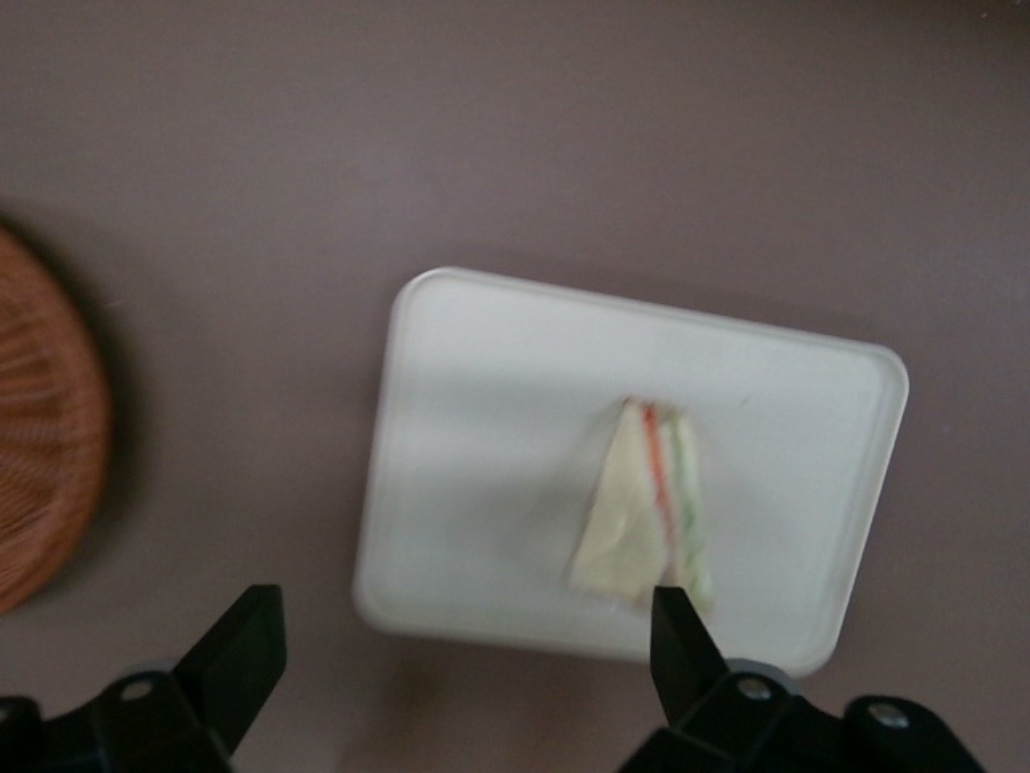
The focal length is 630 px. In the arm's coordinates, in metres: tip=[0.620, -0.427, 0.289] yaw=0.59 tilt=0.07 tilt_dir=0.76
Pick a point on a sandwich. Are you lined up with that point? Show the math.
Sandwich: pixel (644, 511)
Where the gripper would land: (471, 408)
Gap right in the image: about 0.114 m
Gap up in the image: about -0.067 m
Image right, in the arm's axes = (cos(yaw), sin(yaw)) = (cos(0.59), sin(0.59)) = (0.831, 0.556)
Image up, in the arm's axes = (-sin(yaw), cos(yaw)) = (-0.556, 0.831)
Move = gap right * image right + gap up * image up = 0.114 * (0.831, 0.556) + (-0.067) * (-0.556, 0.831) = (0.132, 0.008) m
New position = tip + move = (0.620, -0.427) + (0.132, 0.008) = (0.752, -0.419) m
Length of the move = sqrt(0.132^2 + 0.008^2) = 0.132 m
Lined up (within 0.02 m)? 0.132 >= 0.02, so no
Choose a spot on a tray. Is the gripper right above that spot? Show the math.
Tray: pixel (483, 485)
Where the gripper would land: (471, 408)
Gap right in the image: about 0.007 m
Gap up in the image: about -0.058 m
Image right, in the arm's axes = (cos(yaw), sin(yaw)) = (cos(0.59), sin(0.59)) = (0.831, 0.556)
Image up, in the arm's axes = (-sin(yaw), cos(yaw)) = (-0.556, 0.831)
Move = gap right * image right + gap up * image up = 0.007 * (0.831, 0.556) + (-0.058) * (-0.556, 0.831) = (0.038, -0.044) m
New position = tip + move = (0.620, -0.427) + (0.038, -0.044) = (0.658, -0.471) m
Length of the move = sqrt(0.038^2 + (-0.044)^2) = 0.058 m
Lined up (within 0.02 m)? 0.058 >= 0.02, so no
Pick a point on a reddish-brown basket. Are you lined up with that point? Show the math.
Reddish-brown basket: pixel (41, 435)
Where the gripper would land: (471, 408)
Gap right in the image: about -0.288 m
Gap up in the image: about -0.009 m
Image right, in the arm's axes = (cos(yaw), sin(yaw)) = (cos(0.59), sin(0.59)) = (0.831, 0.556)
Image up, in the arm's axes = (-sin(yaw), cos(yaw)) = (-0.556, 0.831)
Move = gap right * image right + gap up * image up = -0.288 * (0.831, 0.556) + (-0.009) * (-0.556, 0.831) = (-0.234, -0.168) m
New position = tip + move = (0.620, -0.427) + (-0.234, -0.168) = (0.386, -0.595) m
Length of the move = sqrt((-0.234)^2 + (-0.168)^2) = 0.288 m
Lined up (within 0.02 m)? 0.288 >= 0.02, so no
